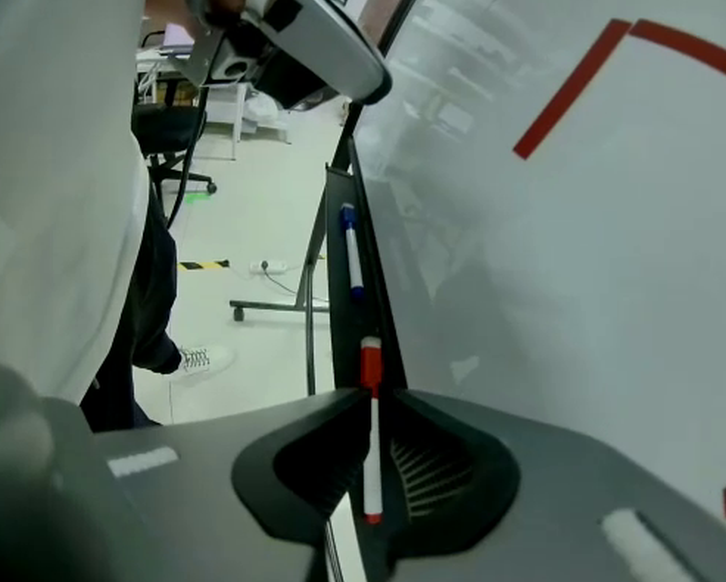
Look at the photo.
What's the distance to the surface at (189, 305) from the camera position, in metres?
The depth is 0.823 metres.
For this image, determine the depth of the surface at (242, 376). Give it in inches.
Around 30.8 inches.
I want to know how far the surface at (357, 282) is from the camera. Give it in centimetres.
The camera is 18.2 centimetres from the surface at (357, 282).
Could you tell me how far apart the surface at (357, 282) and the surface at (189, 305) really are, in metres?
Estimated: 0.974 metres.
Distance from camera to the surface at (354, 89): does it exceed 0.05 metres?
yes
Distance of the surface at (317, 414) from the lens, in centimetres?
Around 7.9 centimetres.
